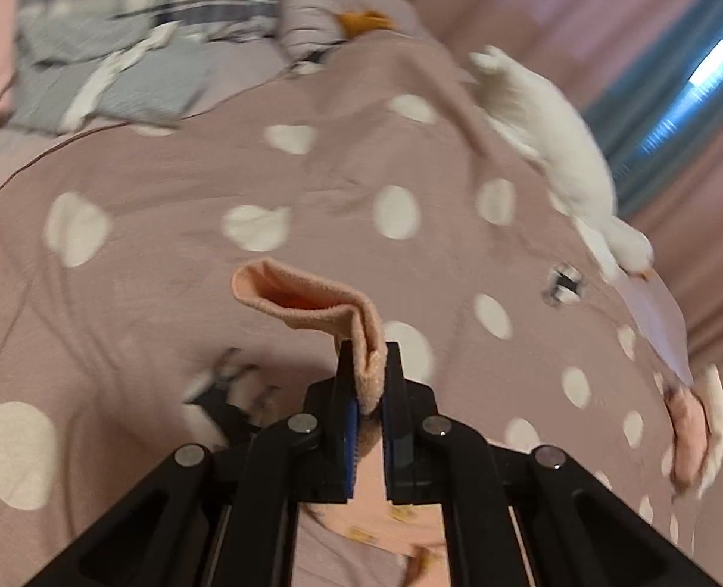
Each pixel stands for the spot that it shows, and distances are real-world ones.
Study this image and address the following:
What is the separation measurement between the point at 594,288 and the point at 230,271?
1.987 feet

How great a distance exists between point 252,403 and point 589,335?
0.556 meters

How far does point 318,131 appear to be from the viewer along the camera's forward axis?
1.581 ft

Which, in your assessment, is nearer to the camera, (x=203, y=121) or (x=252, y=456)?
(x=252, y=456)

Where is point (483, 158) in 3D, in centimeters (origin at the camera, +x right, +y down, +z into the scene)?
(18.7, -20.5, 50.8)

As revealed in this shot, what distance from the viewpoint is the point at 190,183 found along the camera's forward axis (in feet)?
1.122

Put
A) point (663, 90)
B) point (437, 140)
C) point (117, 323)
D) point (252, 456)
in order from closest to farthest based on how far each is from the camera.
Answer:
point (252, 456), point (117, 323), point (437, 140), point (663, 90)

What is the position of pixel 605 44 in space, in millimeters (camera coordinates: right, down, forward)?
(851, -848, 834)

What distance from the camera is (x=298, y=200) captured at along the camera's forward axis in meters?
0.408

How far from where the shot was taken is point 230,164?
15.35 inches

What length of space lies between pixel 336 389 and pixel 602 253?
79.3 cm

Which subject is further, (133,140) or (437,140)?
(437,140)

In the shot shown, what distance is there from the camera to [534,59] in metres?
0.998

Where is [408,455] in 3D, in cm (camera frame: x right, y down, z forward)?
(1.0, 3.4, 7.1)

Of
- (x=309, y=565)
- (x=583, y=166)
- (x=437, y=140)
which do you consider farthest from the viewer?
(x=583, y=166)

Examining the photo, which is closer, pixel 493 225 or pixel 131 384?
pixel 131 384

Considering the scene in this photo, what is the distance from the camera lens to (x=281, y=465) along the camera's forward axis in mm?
64

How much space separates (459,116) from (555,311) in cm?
35.3

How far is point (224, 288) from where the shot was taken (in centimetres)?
30.6

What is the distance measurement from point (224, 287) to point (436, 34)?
132.7cm

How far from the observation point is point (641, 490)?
17.96 inches

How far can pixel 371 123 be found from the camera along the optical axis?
0.474 m

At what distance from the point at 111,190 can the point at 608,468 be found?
76.9cm
